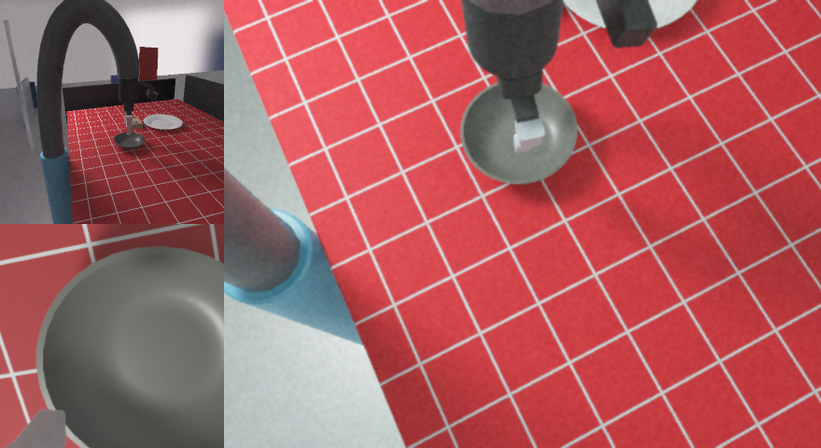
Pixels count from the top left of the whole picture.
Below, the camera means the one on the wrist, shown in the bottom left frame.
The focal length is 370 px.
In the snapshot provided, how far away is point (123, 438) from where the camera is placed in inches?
7.50

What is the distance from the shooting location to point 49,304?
191 mm

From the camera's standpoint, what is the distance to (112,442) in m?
0.19

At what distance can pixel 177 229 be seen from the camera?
167mm

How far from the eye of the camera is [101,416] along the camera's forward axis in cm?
19.2
